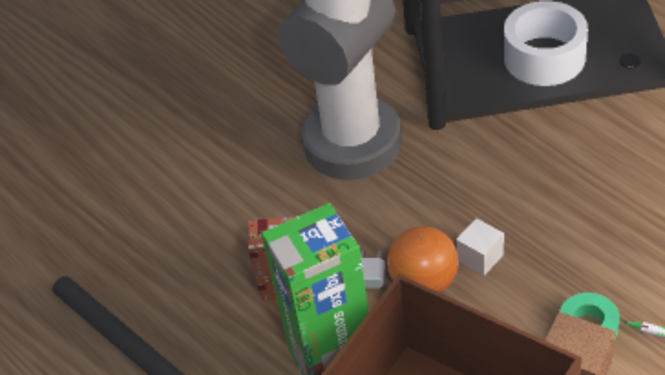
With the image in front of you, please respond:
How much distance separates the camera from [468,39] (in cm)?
156.8

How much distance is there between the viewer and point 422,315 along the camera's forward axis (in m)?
1.206

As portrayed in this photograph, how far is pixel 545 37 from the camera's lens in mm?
1555

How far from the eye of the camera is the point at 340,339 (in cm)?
120.0

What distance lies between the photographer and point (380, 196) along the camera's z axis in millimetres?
1420

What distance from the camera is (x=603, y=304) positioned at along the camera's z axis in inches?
49.58

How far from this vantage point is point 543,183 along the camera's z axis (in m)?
1.407

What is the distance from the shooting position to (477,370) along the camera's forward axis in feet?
3.993
